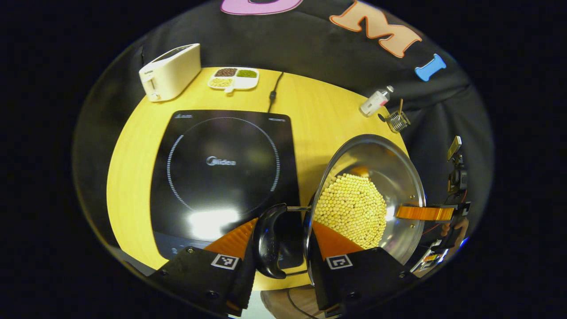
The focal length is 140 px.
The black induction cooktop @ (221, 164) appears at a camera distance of 219 mm.
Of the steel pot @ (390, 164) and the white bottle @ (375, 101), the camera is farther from the white bottle.
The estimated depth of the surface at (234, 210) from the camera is 196 mm.
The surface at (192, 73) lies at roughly 304 mm from the camera.
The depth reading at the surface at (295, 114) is 379 mm.
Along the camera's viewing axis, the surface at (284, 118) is 298 mm out.
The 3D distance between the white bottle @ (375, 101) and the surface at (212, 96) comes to 546 mm.
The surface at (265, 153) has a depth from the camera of 251 mm.
